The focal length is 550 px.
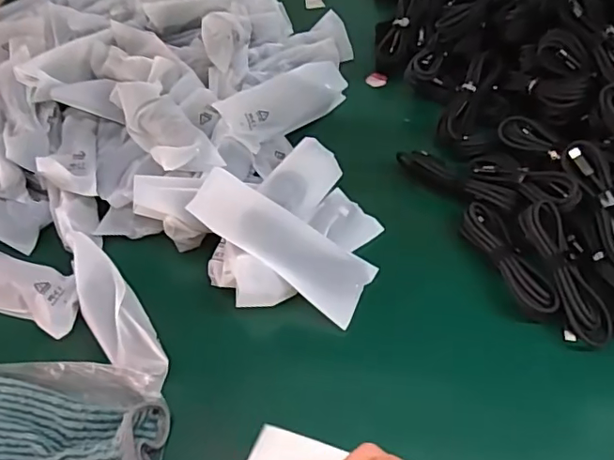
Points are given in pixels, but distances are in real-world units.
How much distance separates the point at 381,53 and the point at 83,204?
36.2 centimetres

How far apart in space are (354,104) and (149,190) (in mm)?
258

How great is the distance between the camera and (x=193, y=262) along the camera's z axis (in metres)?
0.502

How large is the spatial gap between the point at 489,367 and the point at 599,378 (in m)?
0.076

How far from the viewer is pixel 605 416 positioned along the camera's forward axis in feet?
1.263

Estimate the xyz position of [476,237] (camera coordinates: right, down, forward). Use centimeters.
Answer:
(14.3, 0.6, 46.3)

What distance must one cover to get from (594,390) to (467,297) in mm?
109

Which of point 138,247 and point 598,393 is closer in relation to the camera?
point 598,393

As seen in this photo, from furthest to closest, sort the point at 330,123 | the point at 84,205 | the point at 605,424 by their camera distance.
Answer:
1. the point at 330,123
2. the point at 84,205
3. the point at 605,424

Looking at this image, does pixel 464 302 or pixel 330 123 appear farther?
pixel 330 123

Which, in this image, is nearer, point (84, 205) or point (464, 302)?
point (464, 302)

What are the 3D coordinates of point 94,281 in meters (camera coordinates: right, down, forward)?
(-0.173, 0.042, 0.444)

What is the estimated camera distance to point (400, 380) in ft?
1.392

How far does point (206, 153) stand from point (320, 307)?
175mm

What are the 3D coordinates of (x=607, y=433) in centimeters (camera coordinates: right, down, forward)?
(20.9, 14.1, 38.0)

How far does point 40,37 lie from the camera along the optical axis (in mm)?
602

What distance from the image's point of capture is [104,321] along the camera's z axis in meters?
0.425

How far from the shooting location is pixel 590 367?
40.2cm

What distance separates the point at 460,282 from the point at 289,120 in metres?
0.239

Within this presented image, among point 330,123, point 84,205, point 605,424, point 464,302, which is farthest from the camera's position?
point 330,123

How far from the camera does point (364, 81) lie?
0.625 metres

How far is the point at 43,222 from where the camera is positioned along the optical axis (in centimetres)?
51.1

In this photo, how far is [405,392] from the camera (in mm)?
421
